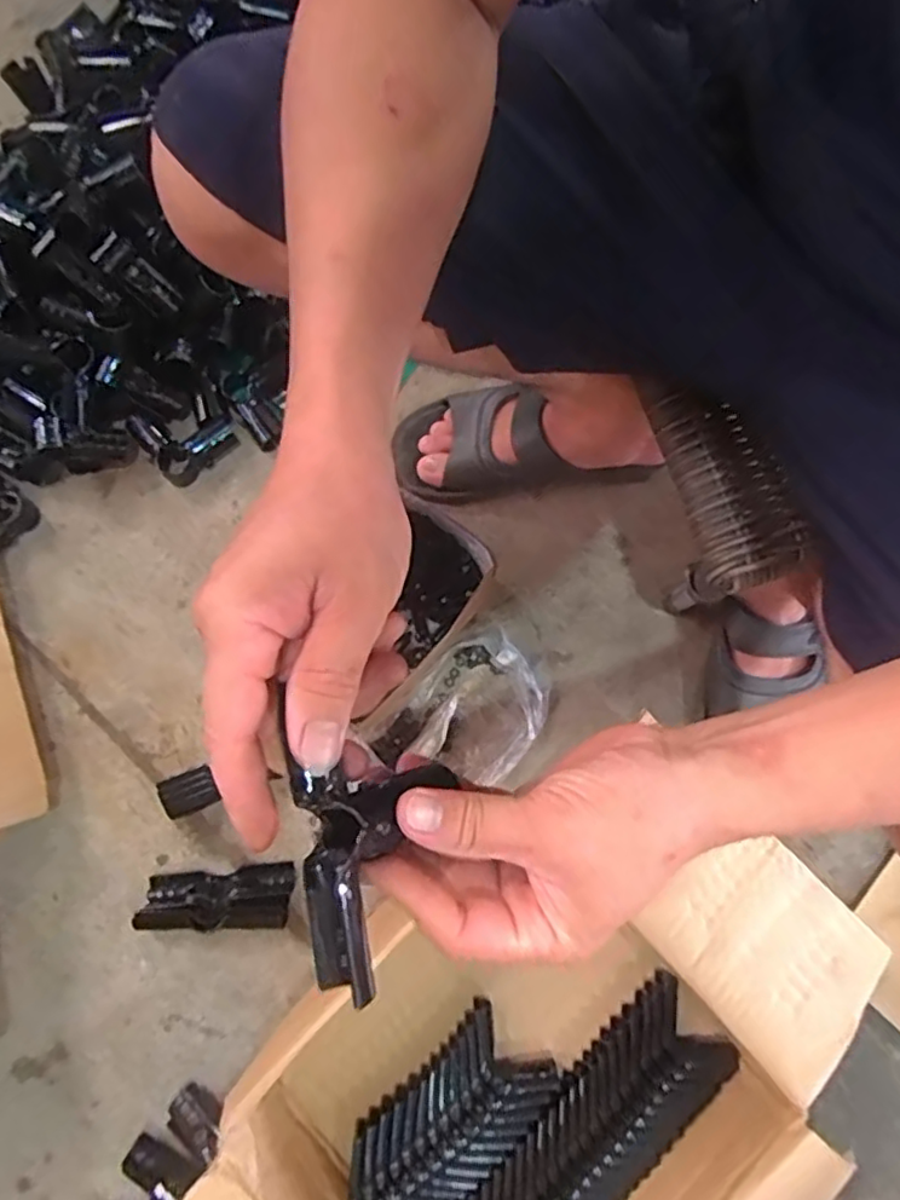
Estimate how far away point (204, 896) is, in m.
0.617
